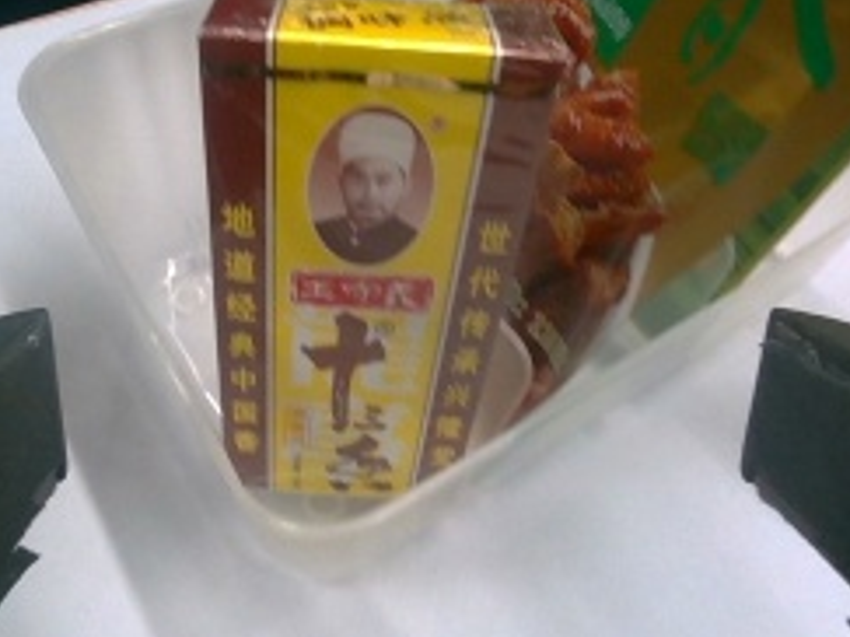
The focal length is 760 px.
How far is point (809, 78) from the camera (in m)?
0.129
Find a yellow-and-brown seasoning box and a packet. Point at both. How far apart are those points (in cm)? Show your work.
Yellow-and-brown seasoning box: pixel (379, 96), depth ≈ 12.5 cm
Packet: pixel (764, 1), depth ≈ 13.6 cm
Difference in the image plane ≈ 7.3 cm
Depth difference = 13.6 - 12.5 = 1.1 cm
Straight-line distance = √(difference in the image plane² + depth difference²) = √(7.3² + 1.1²) = 7.4 cm
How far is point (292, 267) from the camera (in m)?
0.149
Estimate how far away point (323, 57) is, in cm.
12.2
